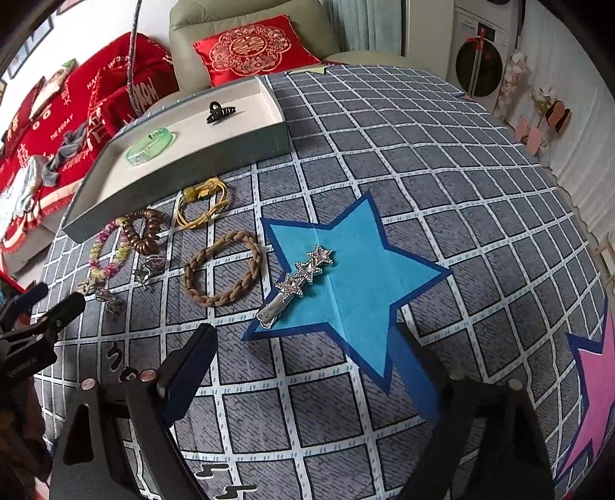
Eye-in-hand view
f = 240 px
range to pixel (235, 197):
18.8 centimeters
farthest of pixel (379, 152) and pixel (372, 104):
pixel (372, 104)
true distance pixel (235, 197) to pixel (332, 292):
11.4 centimeters
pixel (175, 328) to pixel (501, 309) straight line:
22.4 centimeters
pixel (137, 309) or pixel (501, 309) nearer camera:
pixel (501, 309)
